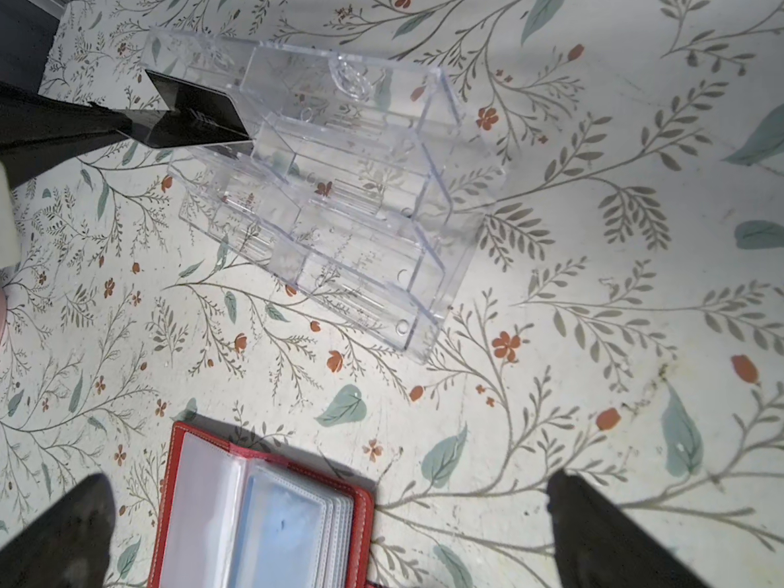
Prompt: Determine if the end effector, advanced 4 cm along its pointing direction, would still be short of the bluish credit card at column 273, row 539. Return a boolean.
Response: true

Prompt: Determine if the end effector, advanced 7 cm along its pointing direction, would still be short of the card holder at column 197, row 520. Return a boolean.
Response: true

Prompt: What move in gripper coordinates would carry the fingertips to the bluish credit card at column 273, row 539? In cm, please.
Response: The hand-frame displacement from the fingertips to the bluish credit card at column 273, row 539 is 3.8 cm to the left, 15.5 cm down and 9.0 cm forward.

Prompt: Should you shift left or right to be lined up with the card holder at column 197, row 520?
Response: In the photo, the card holder at column 197, row 520 is found to the left of the gripper.

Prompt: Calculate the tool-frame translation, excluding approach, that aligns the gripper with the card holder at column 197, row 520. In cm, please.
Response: Aligning the claw with the card holder at column 197, row 520 in the gripper frame takes 9.2 cm to the left and 18.2 cm down.

